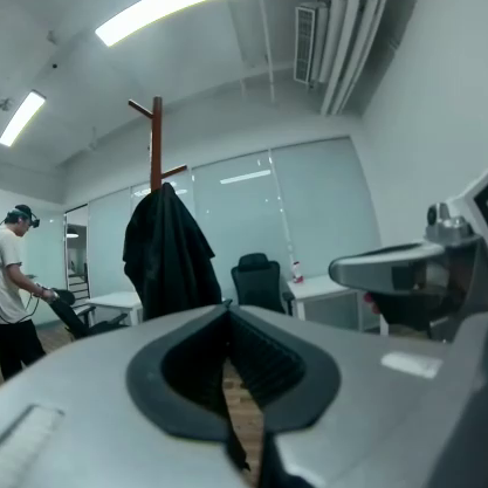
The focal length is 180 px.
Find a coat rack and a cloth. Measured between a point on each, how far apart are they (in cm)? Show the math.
Coat rack: pixel (155, 115), depth ~ 51.8 cm
Cloth: pixel (167, 255), depth ~ 32.3 cm
Difference across the image ~ 44.5 cm
Depth difference = 51.8 - 32.3 = 19.5 cm
Total distance = sqrt(difference across the image**2 + depth difference**2) = sqrt(44.5**2 + 19.5**2) = 48.6 cm
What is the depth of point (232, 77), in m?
2.106
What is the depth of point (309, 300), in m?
1.386
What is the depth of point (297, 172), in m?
2.142
